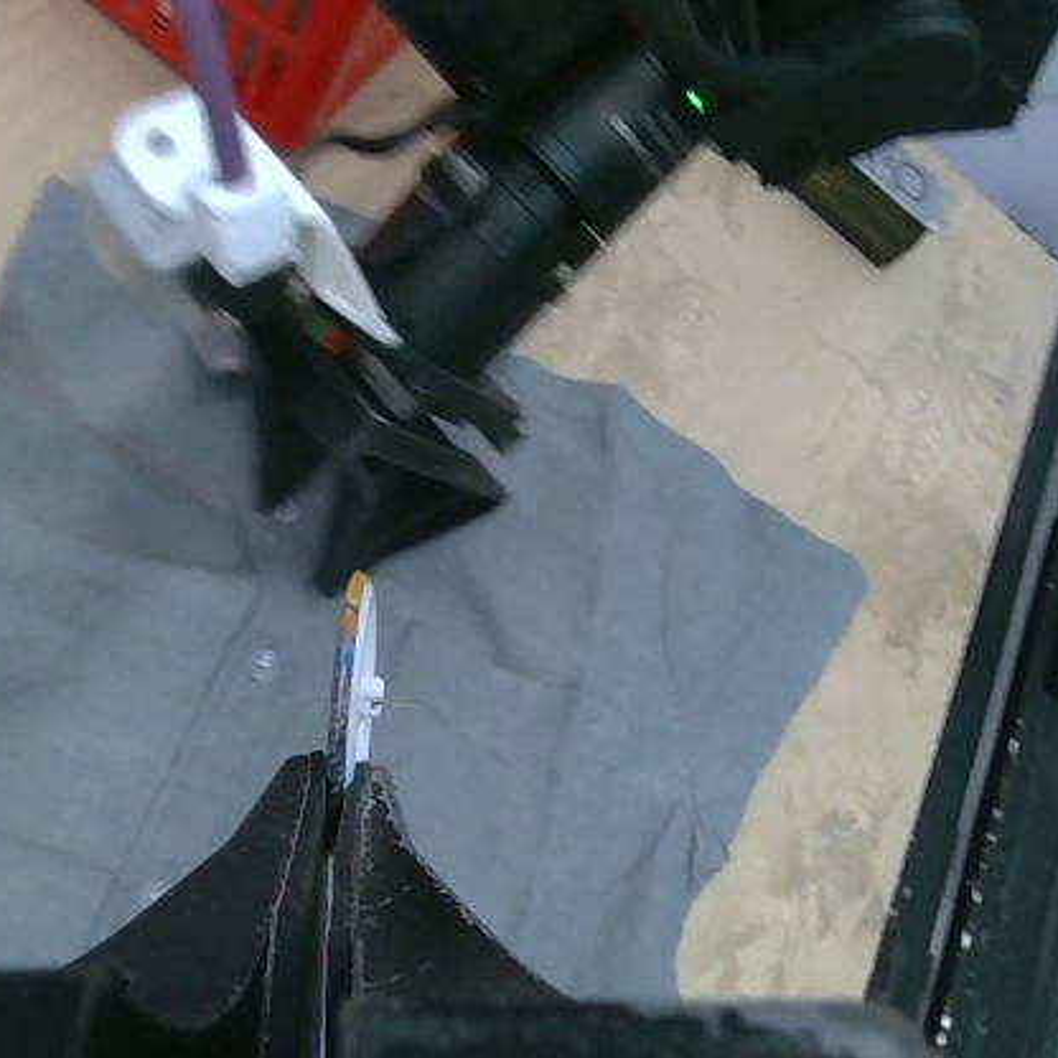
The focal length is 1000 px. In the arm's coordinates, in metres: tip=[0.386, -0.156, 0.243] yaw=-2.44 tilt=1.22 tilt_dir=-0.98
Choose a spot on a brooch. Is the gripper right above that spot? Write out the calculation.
Brooch: at (359, 665)
Where the gripper would land: (169, 905)
Offset right in the picture ≈ 0.001 m
Offset up in the picture ≈ 0.015 m
Picture right, in the arm's axes = (cos(yaw), sin(yaw)) = (cos(-2.44), sin(-2.44)) = (-0.764, -0.645)
Picture up, in the arm's axes = (-sin(yaw), cos(yaw)) = (0.645, -0.764)
Move = offset right · picture right + offset up · picture up = 0.001 · (-0.764, -0.645) + 0.015 · (0.645, -0.764) = (0.009, -0.012) m
Goal = tip + move = (0.386, -0.156) + (0.009, -0.012) = (0.395, -0.168) m
Distance to move = √(0.009² + (-0.012)²) = 0.015 m
Lined up (within 0.02 m)? 0.015 < 0.02, so yes
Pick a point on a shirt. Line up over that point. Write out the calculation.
Shirt: at (19, 659)
Where the gripper would land: (169, 905)
Offset right in the picture ≈ -0.060 m
Offset up in the picture ≈ 0.084 m
Picture right, in the arm's axes = (cos(yaw), sin(yaw)) = (cos(-2.44), sin(-2.44)) = (-0.764, -0.645)
Picture up, in the arm's axes = (-sin(yaw), cos(yaw)) = (0.645, -0.764)
Move = offset right · picture right + offset up · picture up = -0.060 · (-0.764, -0.645) + 0.084 · (0.645, -0.764) = (0.100, -0.025) m
Goal = tip + move = (0.386, -0.156) + (0.100, -0.025) = (0.486, -0.181) m
Distance to move = √(0.100² + (-0.025)²) = 0.103 m
Already lined up (within 0.02 m)? 0.103 ≥ 0.02, so no
